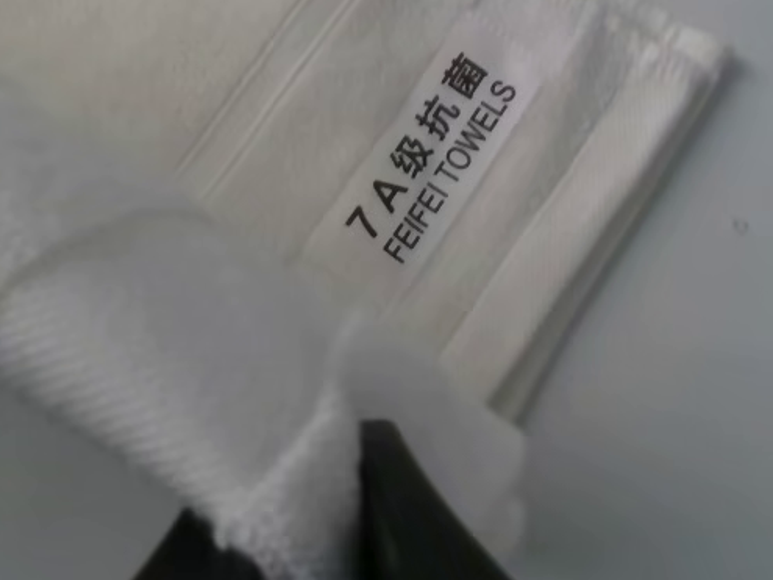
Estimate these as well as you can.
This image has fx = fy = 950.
How much does the label measure along its longest side, in m? roughly 0.083 m
Depth estimate for the label, please. In m, please. roughly 0.270 m
To pick up the label, how wide is it across, in m? roughly 0.030 m
